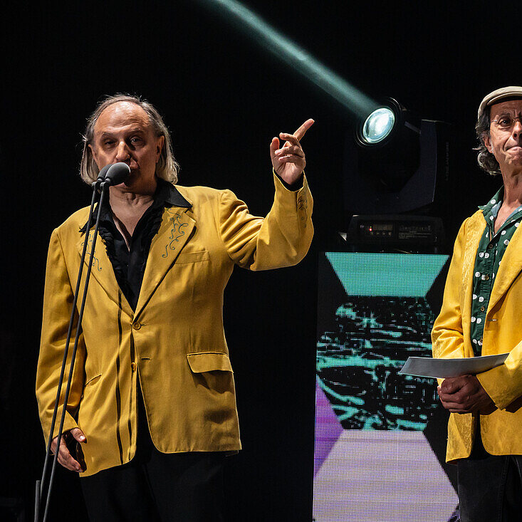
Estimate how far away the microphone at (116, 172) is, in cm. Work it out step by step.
Edge pixels: (98, 179), (129, 168)
Actual size across the line of sight ≈ 8.8 cm
Apparent size = √((129 − 98)² + (179 − 168)²) = 33 px
Focal length ≈ 1960 px
Distance from the camera = focal length × actual size / apparent size = 1960 × 8.8 / 33 = 522.7 cm
